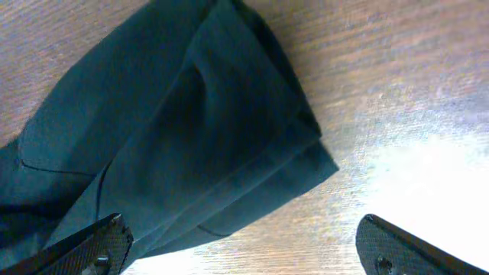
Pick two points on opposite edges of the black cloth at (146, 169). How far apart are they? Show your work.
Actual span ≈ 14.2 cm
Edge pixels: (87, 54), (186, 247)
Span in pixels = √((186 − 87)² + (247 − 54)²) = 217 px
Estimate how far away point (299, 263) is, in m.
0.154
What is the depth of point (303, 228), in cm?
14.7
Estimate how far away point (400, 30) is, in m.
0.110
